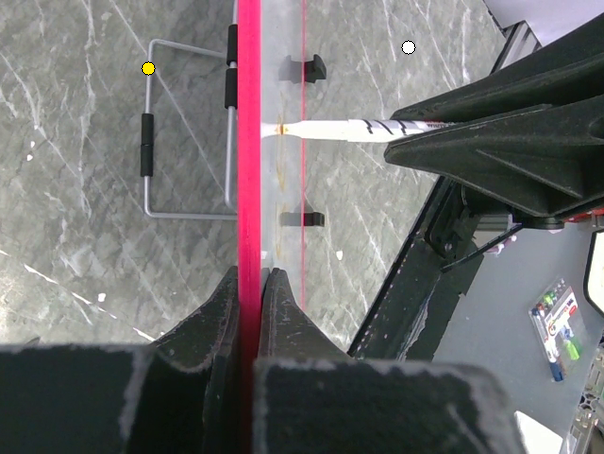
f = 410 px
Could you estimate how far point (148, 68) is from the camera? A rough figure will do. Approximately 341 mm.
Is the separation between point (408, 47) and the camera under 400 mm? no
